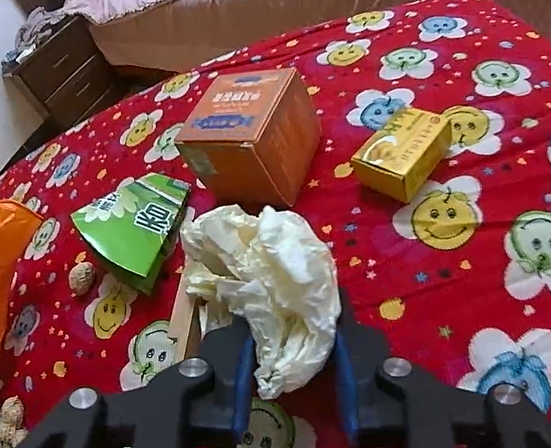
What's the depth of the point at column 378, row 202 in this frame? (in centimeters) 15.2 cm.
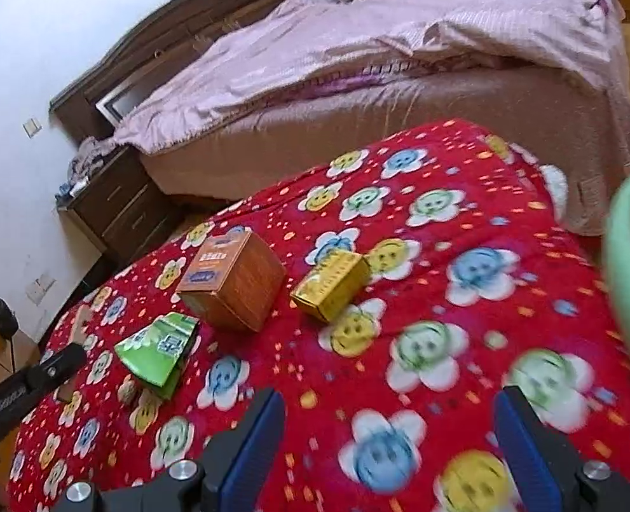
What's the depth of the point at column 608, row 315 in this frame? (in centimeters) 13.5 cm.
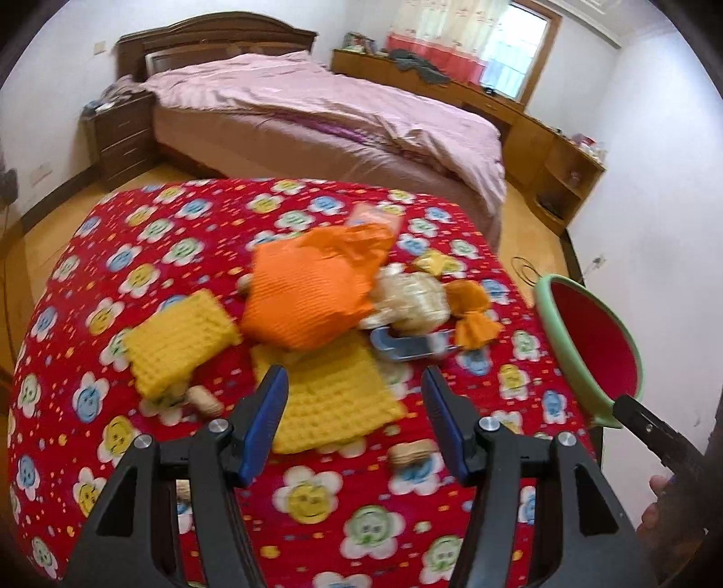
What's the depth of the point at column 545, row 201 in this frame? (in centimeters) 213.8 cm.
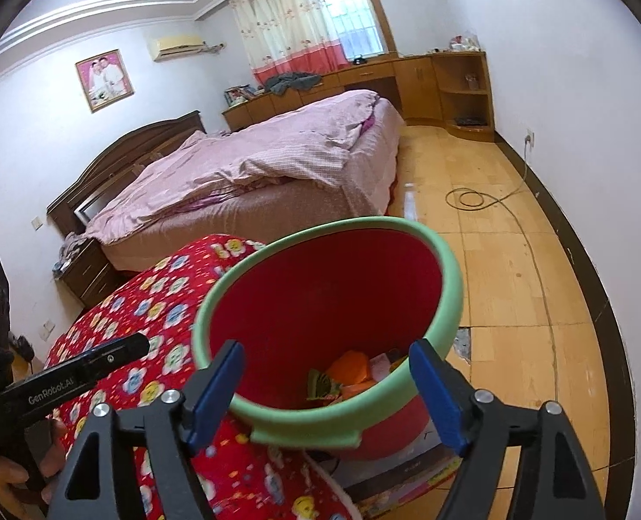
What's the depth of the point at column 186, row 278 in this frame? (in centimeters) 36.6 cm.
